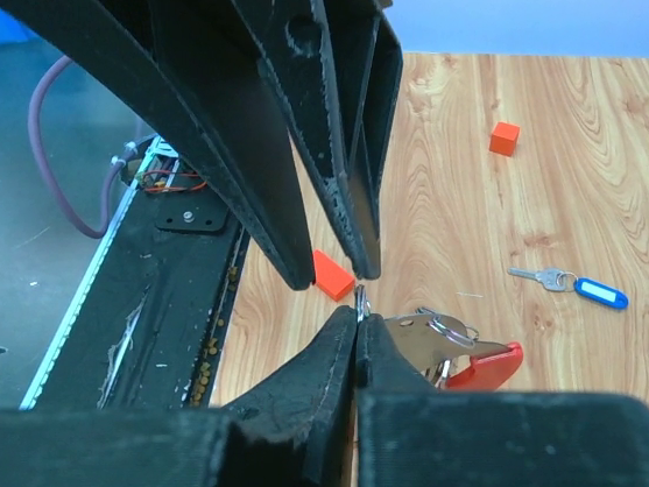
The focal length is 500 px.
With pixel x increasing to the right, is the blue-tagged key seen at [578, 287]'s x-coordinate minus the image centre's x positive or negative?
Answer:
Positive
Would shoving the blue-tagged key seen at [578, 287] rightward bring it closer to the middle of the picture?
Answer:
No
